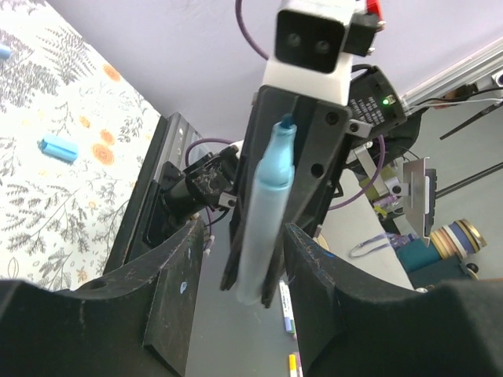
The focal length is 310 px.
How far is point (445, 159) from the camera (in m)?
2.700
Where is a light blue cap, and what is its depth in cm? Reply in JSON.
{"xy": [55, 147], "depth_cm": 36.8}
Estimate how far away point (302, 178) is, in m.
0.179
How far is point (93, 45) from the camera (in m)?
0.610
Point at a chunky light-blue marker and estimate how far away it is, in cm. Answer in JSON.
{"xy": [275, 173], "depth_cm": 11.5}
